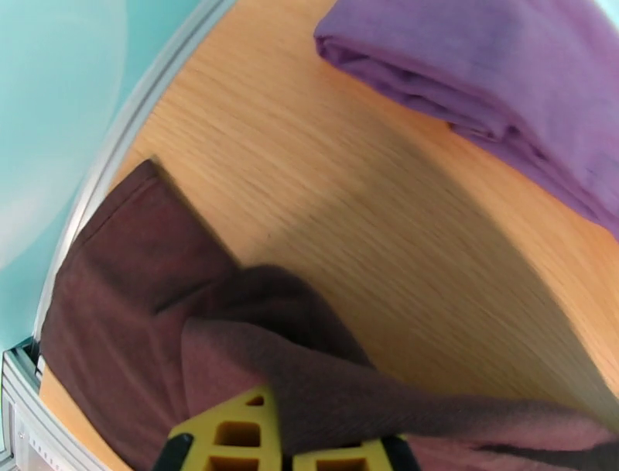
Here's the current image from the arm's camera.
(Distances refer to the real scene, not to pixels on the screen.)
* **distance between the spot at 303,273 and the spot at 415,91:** 117 millimeters.
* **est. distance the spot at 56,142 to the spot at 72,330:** 148 millimeters.
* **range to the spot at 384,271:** 174 millimeters.
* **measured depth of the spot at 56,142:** 193 millimeters.
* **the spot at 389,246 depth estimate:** 173 millimeters.
